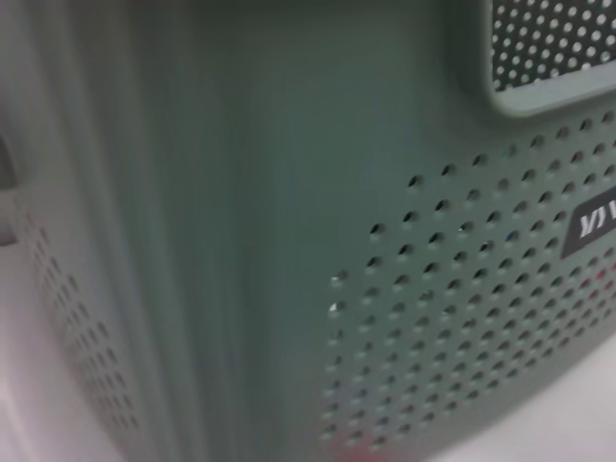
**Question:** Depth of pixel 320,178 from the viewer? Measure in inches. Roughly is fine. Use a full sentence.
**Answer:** Pixel 320,178 appears at a camera distance of 5 inches.

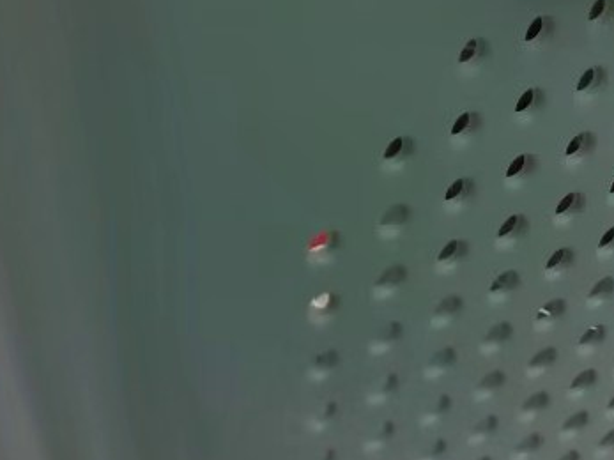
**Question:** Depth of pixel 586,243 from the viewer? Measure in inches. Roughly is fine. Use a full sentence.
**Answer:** Pixel 586,243 appears at a camera distance of 6 inches.

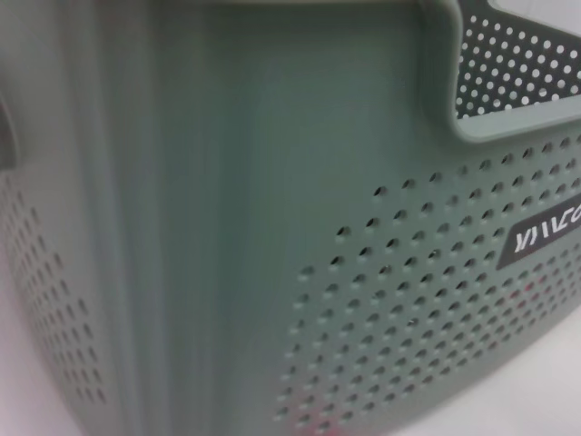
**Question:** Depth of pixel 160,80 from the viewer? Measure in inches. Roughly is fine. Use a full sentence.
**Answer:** Pixel 160,80 appears at a camera distance of 4 inches.

